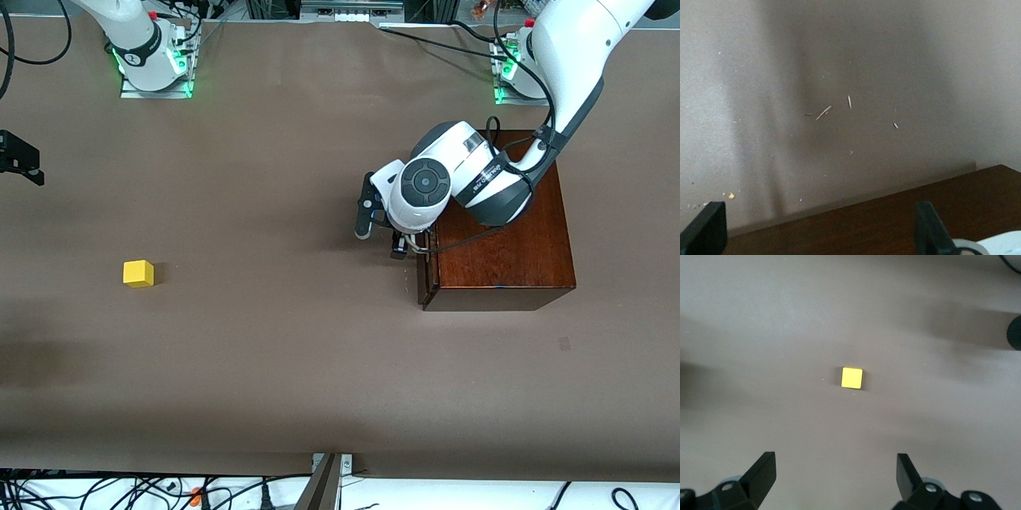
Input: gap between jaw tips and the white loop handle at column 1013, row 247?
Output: 0.096 m
